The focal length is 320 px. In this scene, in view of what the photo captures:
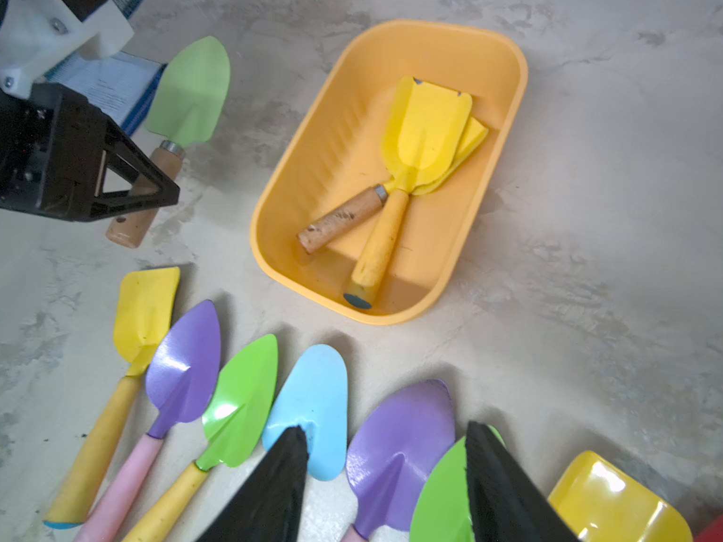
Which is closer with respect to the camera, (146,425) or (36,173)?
(36,173)

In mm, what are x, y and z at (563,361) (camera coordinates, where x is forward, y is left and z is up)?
(231, -153, -64)

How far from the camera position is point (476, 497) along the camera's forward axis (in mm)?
85

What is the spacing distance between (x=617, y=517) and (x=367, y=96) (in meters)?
0.373

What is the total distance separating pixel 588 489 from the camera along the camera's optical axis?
194 mm

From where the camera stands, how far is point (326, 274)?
0.302 m

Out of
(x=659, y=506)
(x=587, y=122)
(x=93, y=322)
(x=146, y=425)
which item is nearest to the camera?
(x=659, y=506)

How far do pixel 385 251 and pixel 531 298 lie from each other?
12.4 cm

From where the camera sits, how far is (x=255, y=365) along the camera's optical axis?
0.959 ft

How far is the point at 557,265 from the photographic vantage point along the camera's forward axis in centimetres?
25.1

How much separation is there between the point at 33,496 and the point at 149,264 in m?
0.225

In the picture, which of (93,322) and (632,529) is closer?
(632,529)

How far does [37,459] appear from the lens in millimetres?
342

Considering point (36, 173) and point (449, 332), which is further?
point (449, 332)

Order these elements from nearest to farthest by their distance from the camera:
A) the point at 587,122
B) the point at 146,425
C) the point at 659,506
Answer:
the point at 659,506 → the point at 587,122 → the point at 146,425

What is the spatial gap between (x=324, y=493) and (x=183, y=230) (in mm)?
297

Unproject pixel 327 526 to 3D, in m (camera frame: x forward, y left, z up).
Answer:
(0.246, 0.024, -0.178)

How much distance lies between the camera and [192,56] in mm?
310

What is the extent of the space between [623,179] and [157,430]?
45.8 centimetres

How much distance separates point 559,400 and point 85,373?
45.4cm

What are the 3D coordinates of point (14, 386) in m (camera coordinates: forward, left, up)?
(0.378, 0.378, -0.117)

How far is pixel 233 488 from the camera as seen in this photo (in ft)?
0.913

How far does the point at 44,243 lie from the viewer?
1.435 ft
